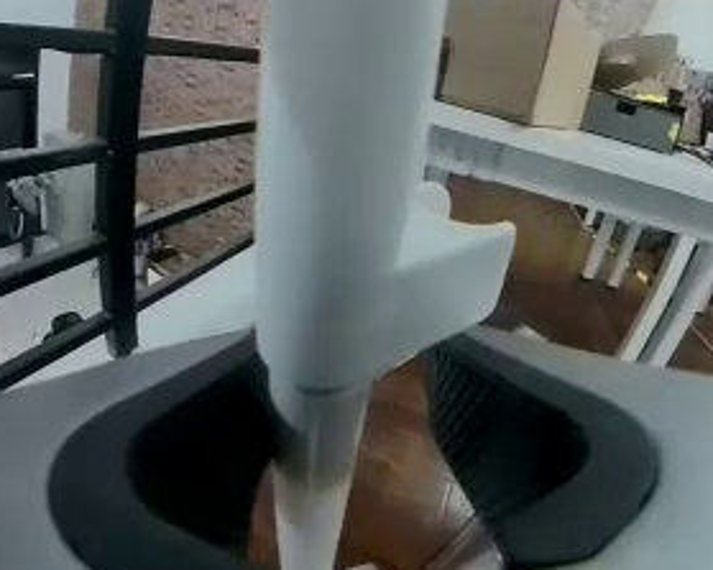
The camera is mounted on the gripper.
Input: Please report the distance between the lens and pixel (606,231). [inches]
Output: about 70.1 inches
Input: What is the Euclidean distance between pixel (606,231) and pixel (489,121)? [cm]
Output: about 181.6 centimetres
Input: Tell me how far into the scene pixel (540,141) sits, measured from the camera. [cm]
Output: about 34.8 centimetres
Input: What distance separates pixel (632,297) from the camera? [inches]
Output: about 70.2 inches
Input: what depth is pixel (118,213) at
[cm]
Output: about 61.7 centimetres
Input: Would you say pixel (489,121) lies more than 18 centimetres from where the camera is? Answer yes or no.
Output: yes
